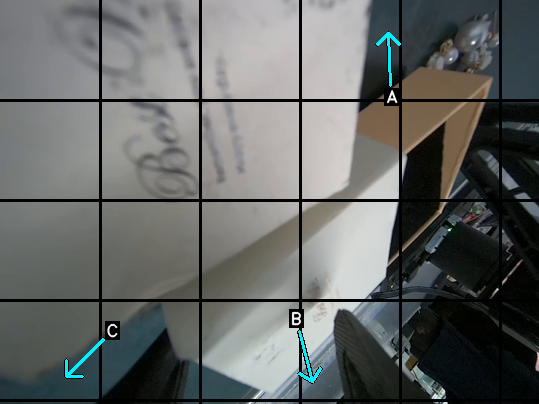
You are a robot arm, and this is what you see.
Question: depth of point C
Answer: 3.6 inches from the camera.

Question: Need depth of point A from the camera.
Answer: That's 3.5 inches.

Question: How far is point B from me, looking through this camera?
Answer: Roughly 12.3 inches from the viewpoint.

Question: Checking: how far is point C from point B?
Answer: Around 12.1 inches.

